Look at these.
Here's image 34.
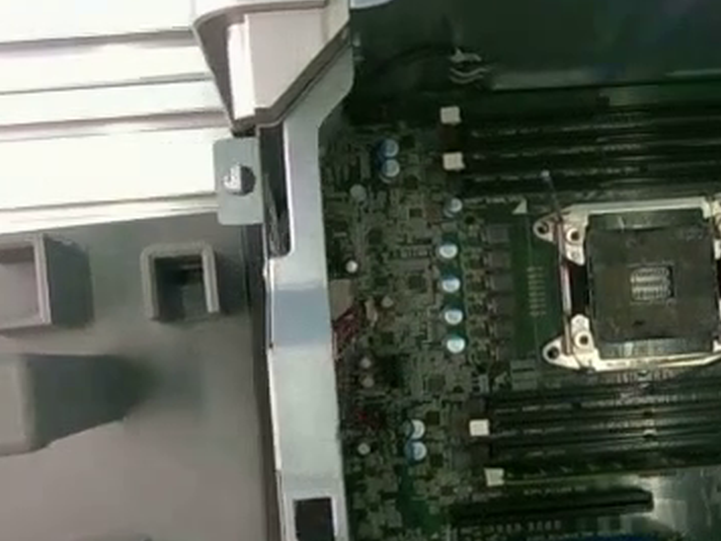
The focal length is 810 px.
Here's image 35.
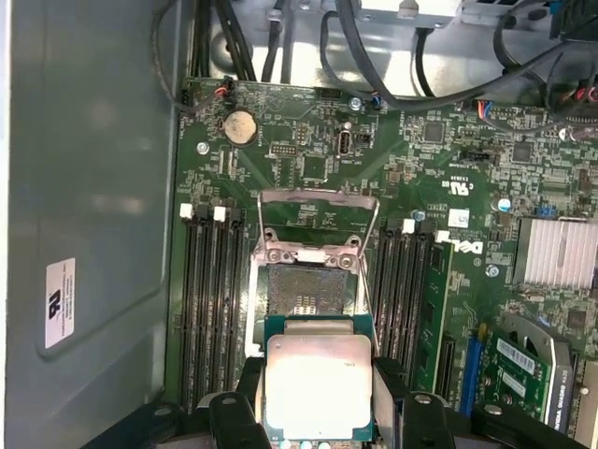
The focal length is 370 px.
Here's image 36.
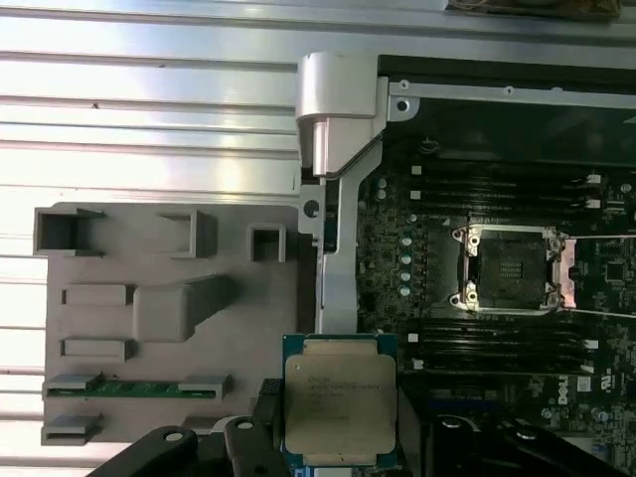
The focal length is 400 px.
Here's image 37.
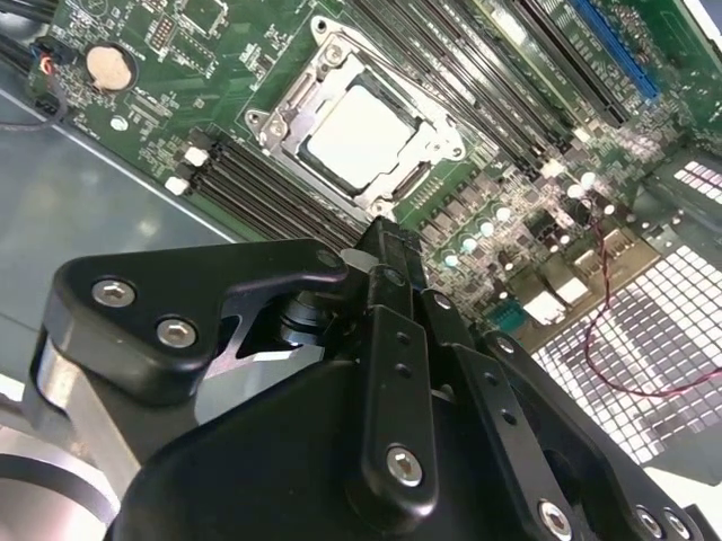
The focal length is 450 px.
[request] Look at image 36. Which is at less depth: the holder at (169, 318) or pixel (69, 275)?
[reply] The holder at (169, 318)
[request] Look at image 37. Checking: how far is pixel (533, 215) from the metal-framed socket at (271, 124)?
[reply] 16.1 cm
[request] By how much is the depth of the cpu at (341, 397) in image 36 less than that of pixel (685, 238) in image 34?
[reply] 21.7 cm
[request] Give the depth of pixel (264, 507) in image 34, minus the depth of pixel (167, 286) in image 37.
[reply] 27.8 cm
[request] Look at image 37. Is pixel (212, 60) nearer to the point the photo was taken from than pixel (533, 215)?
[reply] Yes
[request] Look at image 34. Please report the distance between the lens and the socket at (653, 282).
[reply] 36.5 cm
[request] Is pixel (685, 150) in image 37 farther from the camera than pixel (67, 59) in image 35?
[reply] Yes
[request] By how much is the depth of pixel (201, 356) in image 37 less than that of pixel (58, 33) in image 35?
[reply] 4.6 cm
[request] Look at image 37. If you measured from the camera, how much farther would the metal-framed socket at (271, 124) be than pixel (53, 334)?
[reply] 16.1 cm
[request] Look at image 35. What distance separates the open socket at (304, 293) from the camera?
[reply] 24.3 cm
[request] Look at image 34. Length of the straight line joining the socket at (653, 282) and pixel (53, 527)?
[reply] 29.3 cm
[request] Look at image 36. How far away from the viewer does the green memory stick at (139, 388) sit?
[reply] 33.0 cm
